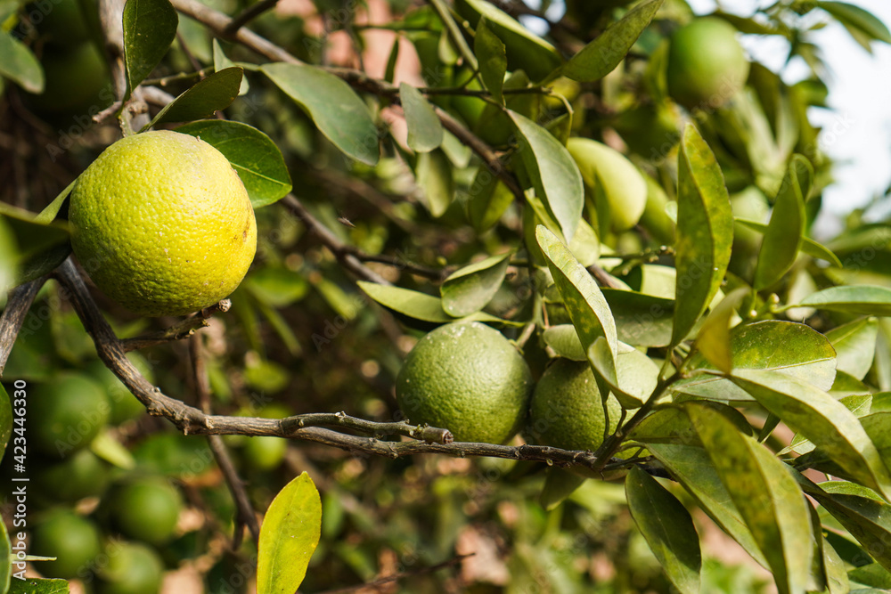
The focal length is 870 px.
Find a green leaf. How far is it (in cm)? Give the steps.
Location: (698, 231)
Edge pixels: (679, 342), (697, 130)
Apparent span = √((697 − 679)² + (342 − 130)²) = 213 px
True span ≈ 6.9 cm
Depth = focal length × true span / apparent span = 870 × 6.9 / 213 = 28.2 cm
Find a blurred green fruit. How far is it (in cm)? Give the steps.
Location: (706, 64)
Edge pixels: (698, 107), (715, 17)
Apparent span = √((715 − 698)² + (107 − 17)²) = 92 px
True span ≈ 5.9 cm
Depth = focal length × true span / apparent span = 870 × 5.9 / 92 = 55.8 cm
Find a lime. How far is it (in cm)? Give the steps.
Location: (163, 223)
Edge pixels: (94, 162), (234, 287)
Apparent span = √((234 − 94)² + (287 − 162)²) = 188 px
True span ≈ 6.6 cm
Depth = focal length × true span / apparent span = 870 × 6.6 / 188 = 30.5 cm
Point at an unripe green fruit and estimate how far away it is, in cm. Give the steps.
Location: (465, 384)
Edge pixels: (403, 366), (527, 402)
Apparent span = √((527 − 403)² + (402 − 366)²) = 129 px
True span ≈ 5.5 cm
Depth = focal length × true span / apparent span = 870 × 5.5 / 129 = 37.1 cm
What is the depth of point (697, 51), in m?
0.552
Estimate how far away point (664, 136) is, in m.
0.615
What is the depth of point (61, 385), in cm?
51.9
